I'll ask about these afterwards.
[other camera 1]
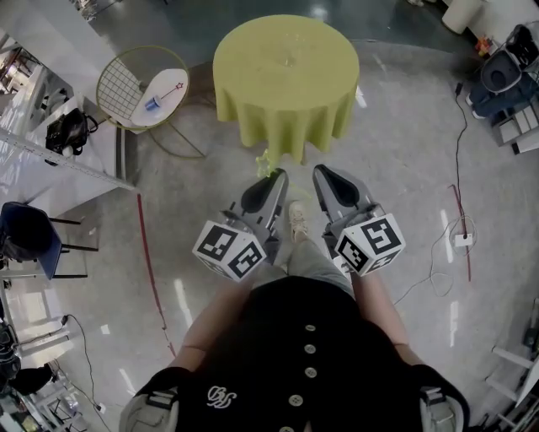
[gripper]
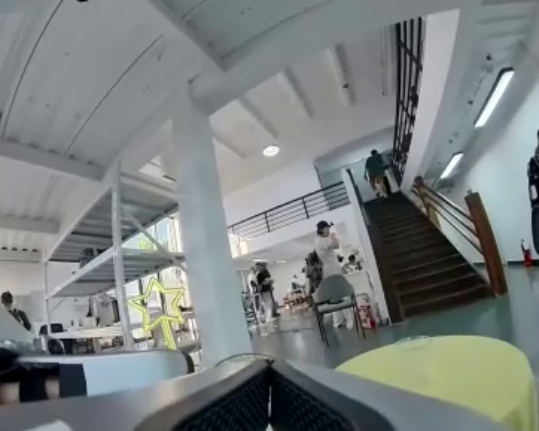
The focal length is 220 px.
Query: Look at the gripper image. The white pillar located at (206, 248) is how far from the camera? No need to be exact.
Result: ~133 cm
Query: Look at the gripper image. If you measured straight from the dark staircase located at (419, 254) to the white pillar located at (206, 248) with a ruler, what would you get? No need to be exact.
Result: ~347 cm
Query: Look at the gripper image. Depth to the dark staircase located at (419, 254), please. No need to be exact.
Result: ~327 cm
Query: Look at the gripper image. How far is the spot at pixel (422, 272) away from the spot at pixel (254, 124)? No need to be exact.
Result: ~640 cm
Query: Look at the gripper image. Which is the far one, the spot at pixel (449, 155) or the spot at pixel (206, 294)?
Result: the spot at pixel (449, 155)
